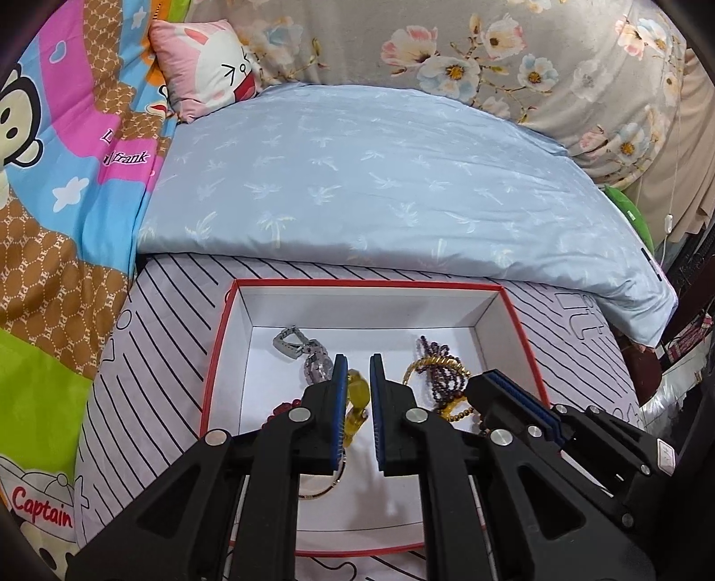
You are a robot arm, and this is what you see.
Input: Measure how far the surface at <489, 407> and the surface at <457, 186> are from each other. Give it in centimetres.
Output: 37
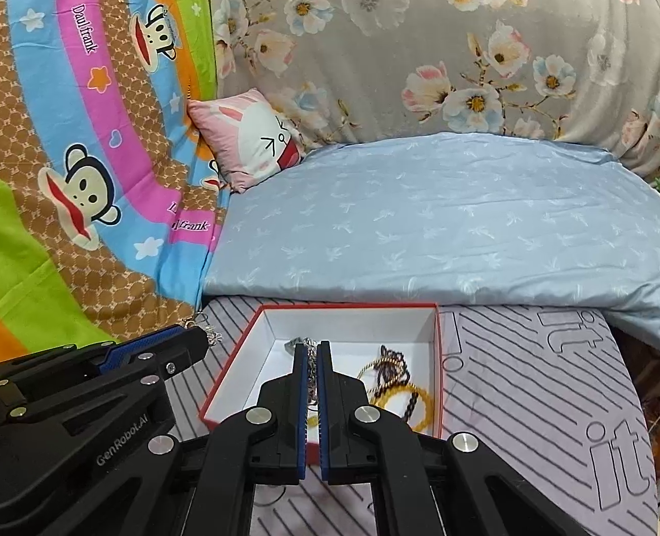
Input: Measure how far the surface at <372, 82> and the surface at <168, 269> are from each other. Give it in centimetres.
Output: 88
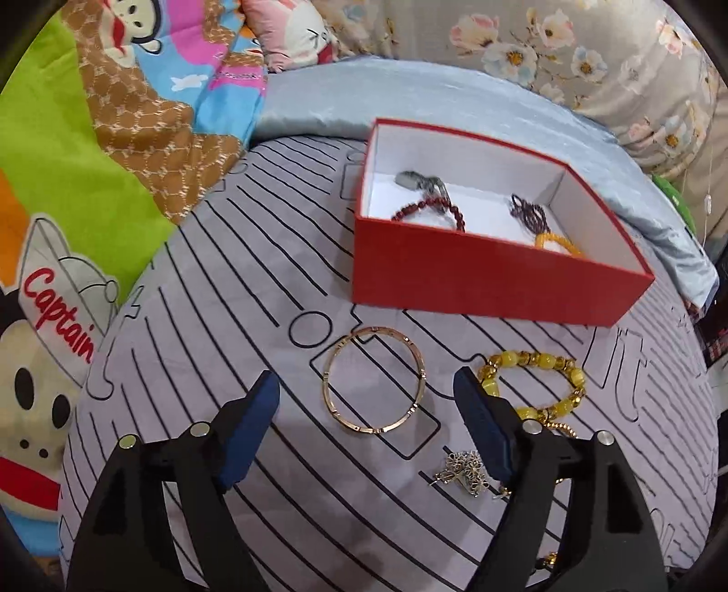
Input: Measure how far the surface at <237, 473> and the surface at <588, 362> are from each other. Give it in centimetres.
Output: 22
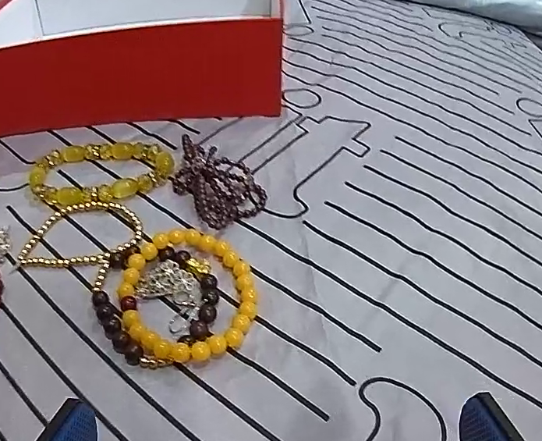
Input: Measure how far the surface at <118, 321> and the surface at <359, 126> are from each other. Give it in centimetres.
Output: 19
